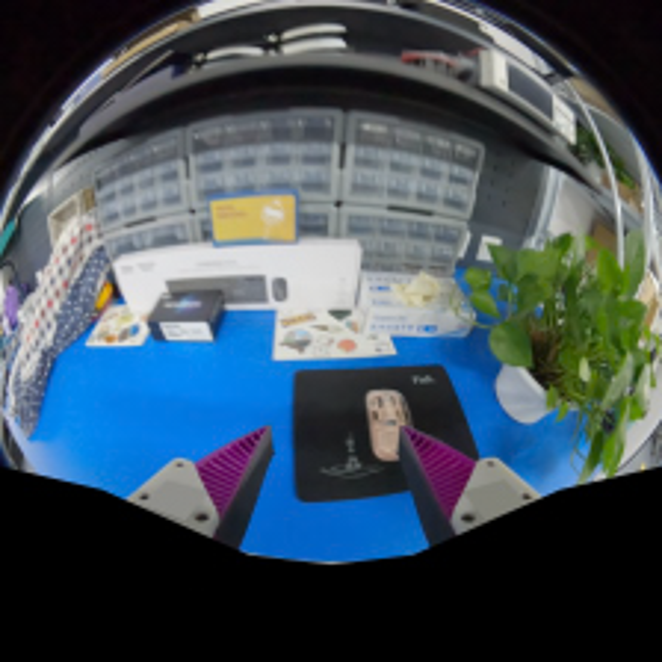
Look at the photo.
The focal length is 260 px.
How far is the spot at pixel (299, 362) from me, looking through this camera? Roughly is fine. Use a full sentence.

Measured from the camera, the spot at pixel (299, 362) is 42 centimetres away.

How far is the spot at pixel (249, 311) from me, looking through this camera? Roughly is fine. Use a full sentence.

Measured from the camera, the spot at pixel (249, 311) is 51 centimetres away.

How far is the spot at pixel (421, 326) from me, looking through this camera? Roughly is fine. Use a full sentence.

Measured from the camera, the spot at pixel (421, 326) is 46 centimetres away.

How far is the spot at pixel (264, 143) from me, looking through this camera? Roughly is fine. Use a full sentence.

Measured from the camera, the spot at pixel (264, 143) is 35 centimetres away.

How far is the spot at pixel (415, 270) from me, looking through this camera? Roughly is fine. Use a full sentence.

Measured from the camera, the spot at pixel (415, 270) is 56 centimetres away.

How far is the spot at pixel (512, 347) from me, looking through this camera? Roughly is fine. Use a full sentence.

Measured from the camera, the spot at pixel (512, 347) is 27 centimetres away.

